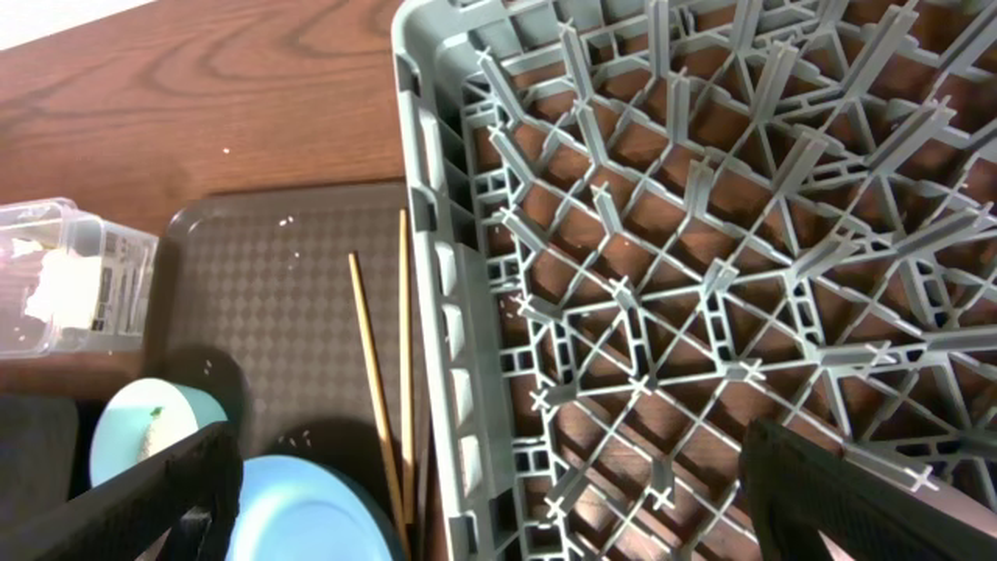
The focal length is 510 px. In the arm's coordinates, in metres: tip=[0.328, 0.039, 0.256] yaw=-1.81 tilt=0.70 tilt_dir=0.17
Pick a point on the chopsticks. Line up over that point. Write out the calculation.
Chopsticks: at (379, 398)
Going straight down, the gripper lands at: (621, 406)
Gap right in the picture: about -0.183 m
Gap up in the picture: about 0.004 m
Picture right, in the arm's axes = (cos(yaw), sin(yaw)) = (cos(-1.81), sin(-1.81)) = (-0.237, -0.972)
Picture up, in the arm's axes = (-sin(yaw), cos(yaw)) = (0.972, -0.237)
Move = gap right * picture right + gap up * picture up = -0.183 * (-0.237, -0.972) + 0.004 * (0.972, -0.237) = (0.047, 0.177) m
Target = tip + move = (0.328, 0.039) + (0.047, 0.177) = (0.375, 0.216) m
Distance to move = sqrt(0.047^2 + 0.177^2) = 0.183 m
Lined up to begin with (within 0.02 m)? 0.183 >= 0.02, so no
